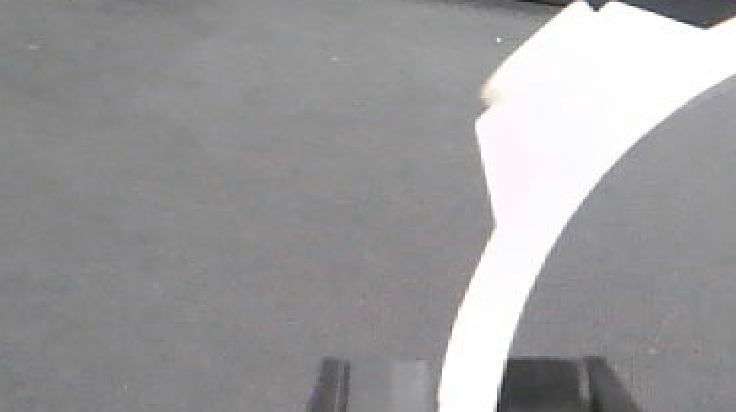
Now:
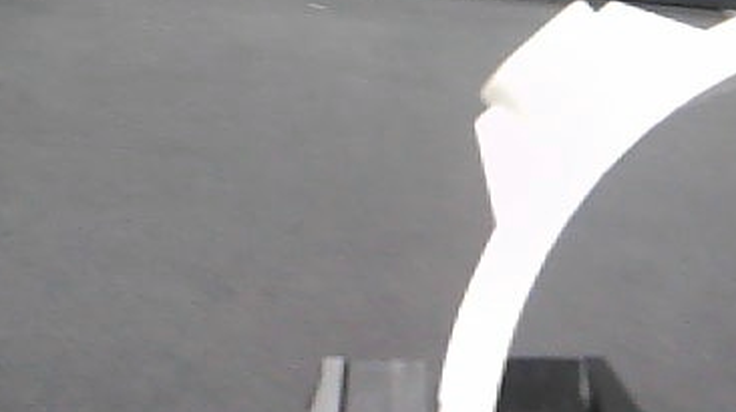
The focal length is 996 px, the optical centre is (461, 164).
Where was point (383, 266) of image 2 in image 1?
hidden
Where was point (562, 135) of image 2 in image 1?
moved
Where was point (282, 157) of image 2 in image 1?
[458, 226]
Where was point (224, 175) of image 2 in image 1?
[392, 246]
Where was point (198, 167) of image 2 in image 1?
[364, 233]
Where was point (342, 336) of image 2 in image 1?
out of view
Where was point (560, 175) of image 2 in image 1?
moved
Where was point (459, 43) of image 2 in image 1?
hidden
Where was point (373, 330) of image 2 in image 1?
out of view
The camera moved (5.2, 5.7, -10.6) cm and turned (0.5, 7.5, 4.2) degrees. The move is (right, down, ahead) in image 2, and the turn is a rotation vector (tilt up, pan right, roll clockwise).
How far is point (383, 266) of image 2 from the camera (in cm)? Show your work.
Match in image 1: hidden, so can't triangulate
Estimated depth ≈ 66.5 cm
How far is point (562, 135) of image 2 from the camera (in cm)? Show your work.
Match in image 1: it moved, so can't triangulate
Estimated depth ≈ 11.5 cm
